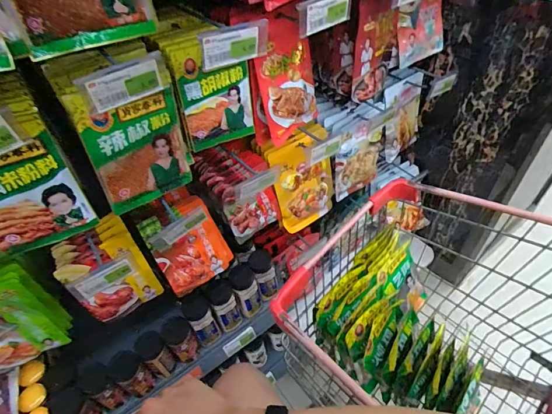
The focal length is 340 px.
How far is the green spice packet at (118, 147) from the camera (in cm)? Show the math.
Endpoints: (75, 62), (145, 204)
Actual size ≈ 23.4 cm
Size in the image = √((145 - 75)² + (204 - 62)²) = 158 px
Depth = focal length × actual size / size in the image = 340 × 23.4 / 158 = 50.4 cm
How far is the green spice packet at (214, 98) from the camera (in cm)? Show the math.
Endpoints: (192, 58), (193, 151)
Actual size ≈ 15.8 cm
Size in the image = √((193 - 192)² + (151 - 58)²) = 93 px
Depth = focal length × actual size / size in the image = 340 × 15.8 / 93 = 57.8 cm
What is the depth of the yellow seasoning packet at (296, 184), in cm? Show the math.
Endpoints: (280, 148), (299, 231)
Actual size ≈ 20.1 cm
Size in the image = √((299 - 280)² + (231 - 148)²) = 85 px
Depth = focal length × actual size / size in the image = 340 × 20.1 / 85 = 80.4 cm
